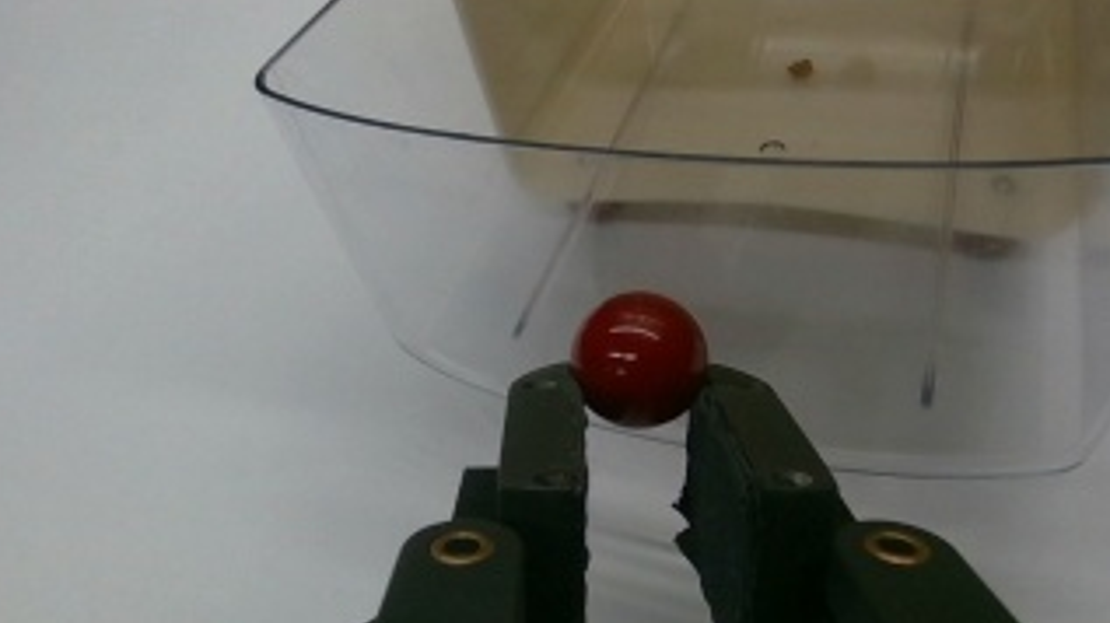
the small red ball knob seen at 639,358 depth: 9.8 cm
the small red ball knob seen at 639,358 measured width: 1.8 cm
